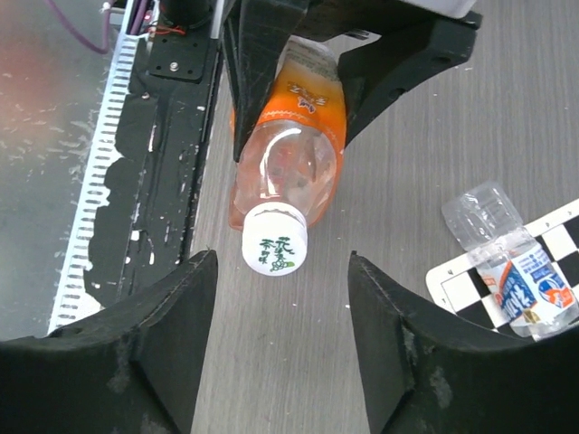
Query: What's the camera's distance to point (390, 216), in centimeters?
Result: ~48.5cm
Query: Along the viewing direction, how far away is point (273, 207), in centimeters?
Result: ~18.2cm
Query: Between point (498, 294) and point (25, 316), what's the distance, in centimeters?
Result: ~52.8cm
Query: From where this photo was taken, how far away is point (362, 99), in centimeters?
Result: ~20.1cm
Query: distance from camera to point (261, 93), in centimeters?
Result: ~19.2cm
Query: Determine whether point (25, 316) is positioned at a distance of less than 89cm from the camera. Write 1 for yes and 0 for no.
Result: 1
